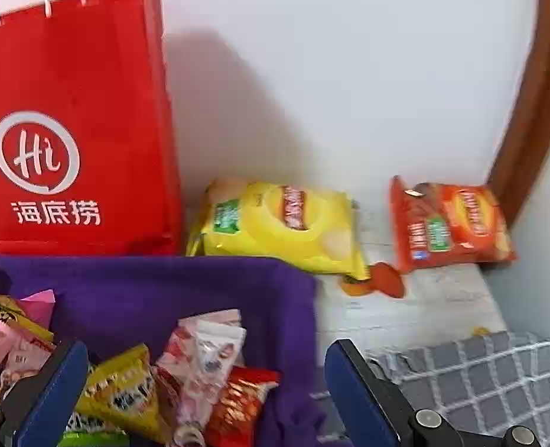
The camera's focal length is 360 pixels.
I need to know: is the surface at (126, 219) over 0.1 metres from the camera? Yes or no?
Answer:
yes
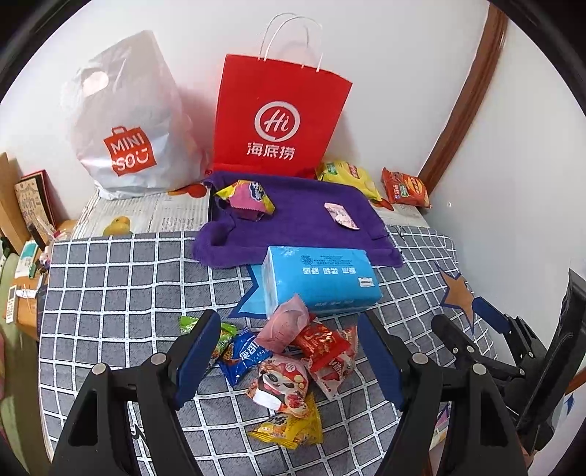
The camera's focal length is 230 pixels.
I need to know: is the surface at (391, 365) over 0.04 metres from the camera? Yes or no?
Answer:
yes
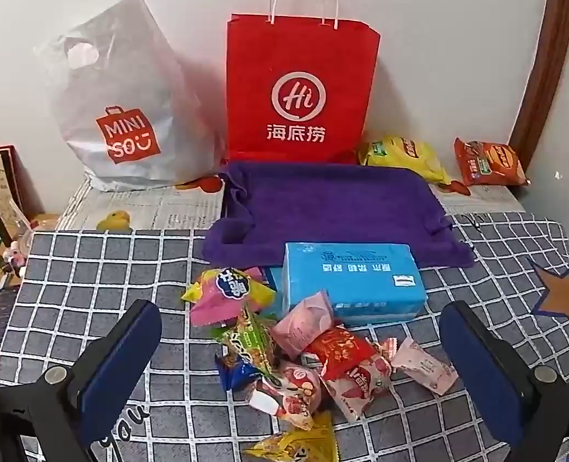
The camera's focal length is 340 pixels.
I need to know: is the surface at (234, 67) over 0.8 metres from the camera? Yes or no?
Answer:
no
